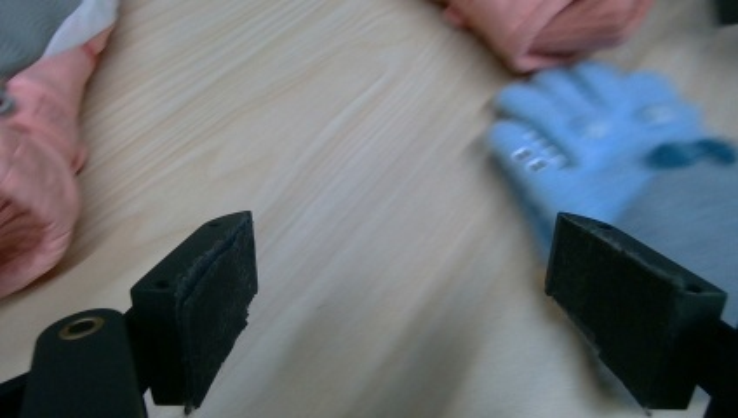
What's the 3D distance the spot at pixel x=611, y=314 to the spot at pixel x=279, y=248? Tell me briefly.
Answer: Best guess: 10.5 cm.
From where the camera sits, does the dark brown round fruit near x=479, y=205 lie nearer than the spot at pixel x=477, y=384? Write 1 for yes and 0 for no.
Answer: I can't tell, because I don't see any dark brown round fruit.
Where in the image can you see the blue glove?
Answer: x=608, y=131
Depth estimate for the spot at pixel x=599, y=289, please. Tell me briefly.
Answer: Roughly 7.6 cm.
